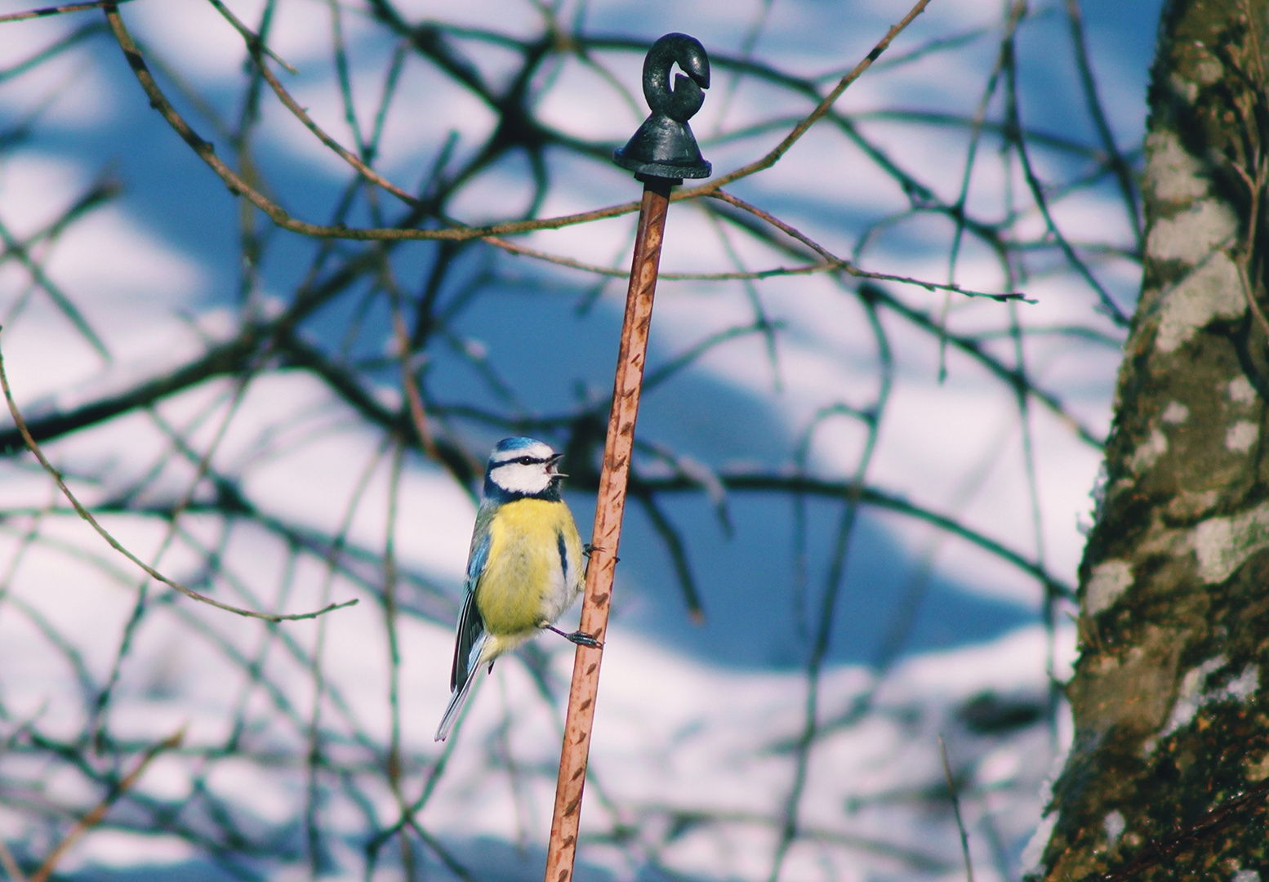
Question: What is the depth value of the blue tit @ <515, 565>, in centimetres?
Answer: 51 centimetres

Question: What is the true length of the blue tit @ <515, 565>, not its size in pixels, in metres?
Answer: 0.11 metres

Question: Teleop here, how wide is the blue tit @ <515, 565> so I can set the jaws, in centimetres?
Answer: 4 centimetres

